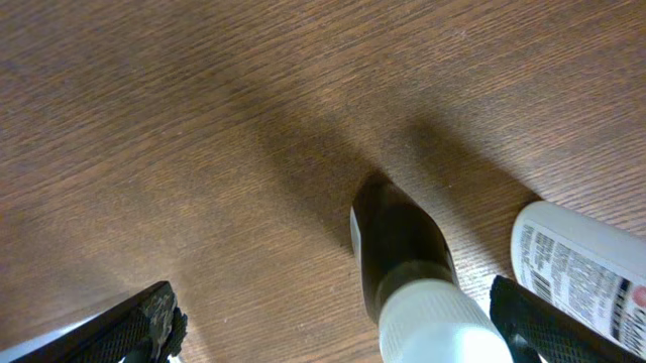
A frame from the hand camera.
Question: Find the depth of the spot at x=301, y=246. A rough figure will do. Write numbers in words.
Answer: Nineteen centimetres

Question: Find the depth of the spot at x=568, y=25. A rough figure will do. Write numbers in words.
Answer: Sixteen centimetres

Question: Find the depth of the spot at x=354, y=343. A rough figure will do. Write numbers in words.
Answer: Twenty centimetres

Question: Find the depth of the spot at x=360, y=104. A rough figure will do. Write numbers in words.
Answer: Seventeen centimetres

